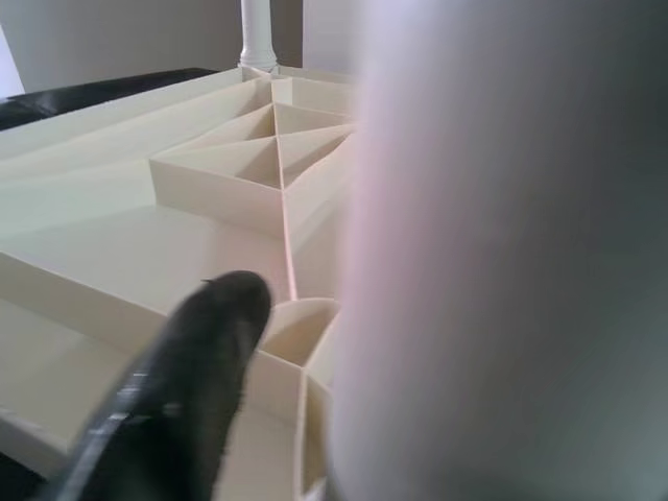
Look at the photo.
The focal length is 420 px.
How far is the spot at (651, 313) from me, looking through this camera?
Measured from the camera, the spot at (651, 313) is 6.5 cm away.
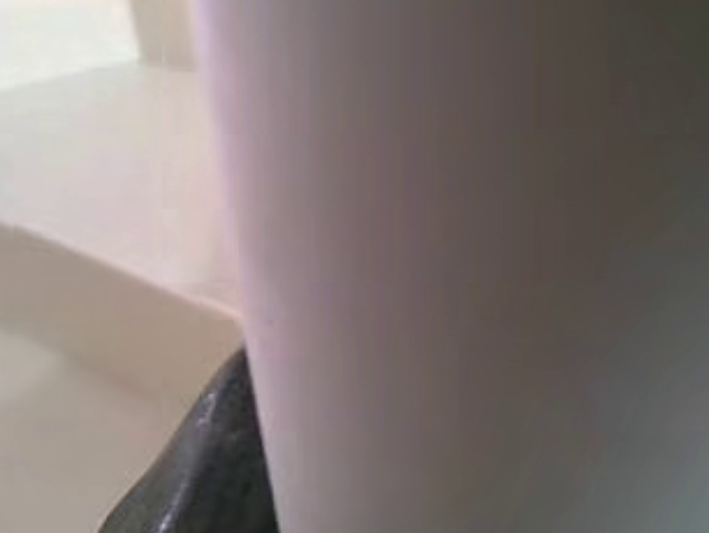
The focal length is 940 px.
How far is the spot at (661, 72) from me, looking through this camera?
Measured from the camera, the spot at (661, 72) is 4.2 cm away.
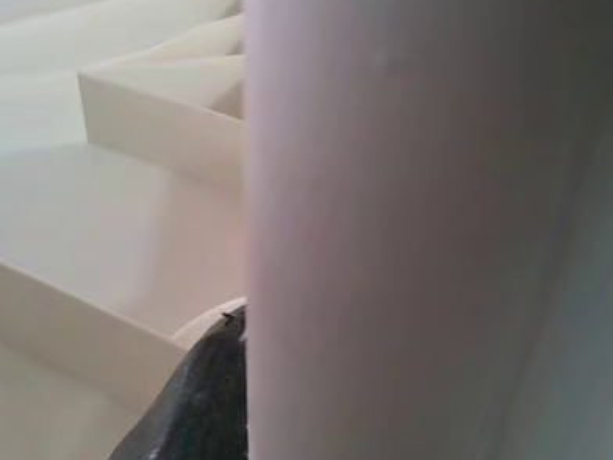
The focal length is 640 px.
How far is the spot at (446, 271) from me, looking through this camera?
Measured from the camera, the spot at (446, 271) is 4.4 cm away.
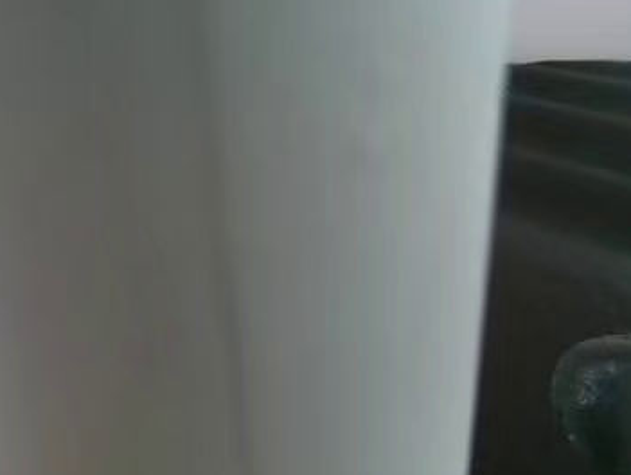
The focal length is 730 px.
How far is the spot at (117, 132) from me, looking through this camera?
Measured from the camera, the spot at (117, 132) is 5.3 cm away.
